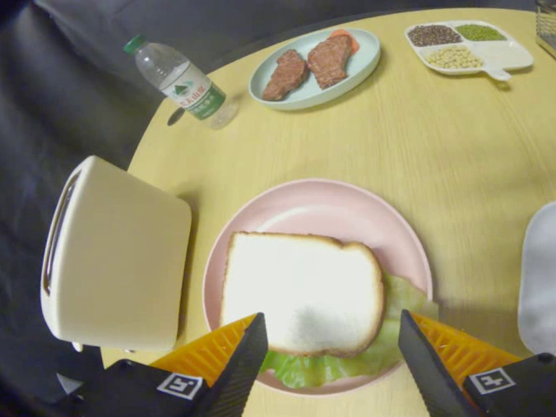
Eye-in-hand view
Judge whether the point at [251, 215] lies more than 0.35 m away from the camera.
No.
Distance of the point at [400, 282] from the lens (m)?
Approximately 0.170 m.
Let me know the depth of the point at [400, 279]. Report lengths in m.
Approximately 0.171 m.
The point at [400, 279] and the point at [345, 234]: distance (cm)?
Approximately 6.7 cm.
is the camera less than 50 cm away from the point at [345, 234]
Yes.
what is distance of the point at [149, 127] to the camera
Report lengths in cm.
Approximately 65.2 cm.
